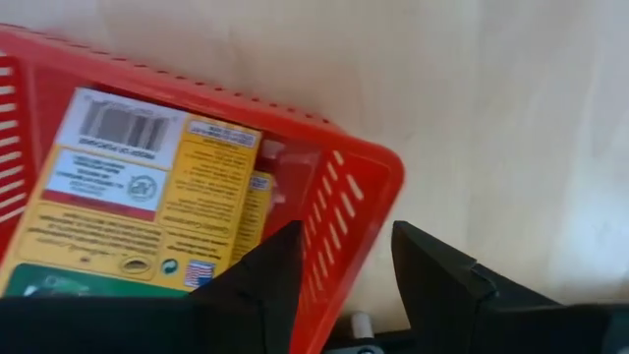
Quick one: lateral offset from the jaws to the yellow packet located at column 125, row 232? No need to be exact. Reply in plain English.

Taken left-right from the claw, the yellow packet located at column 125, row 232 is located 8 centimeters to the left.

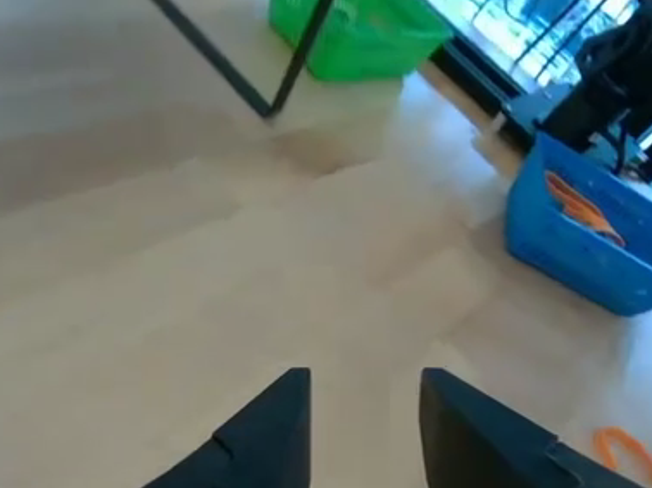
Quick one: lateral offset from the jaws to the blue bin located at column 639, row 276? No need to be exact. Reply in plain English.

Taken left-right from the claw, the blue bin located at column 639, row 276 is located 24 centimeters to the right.

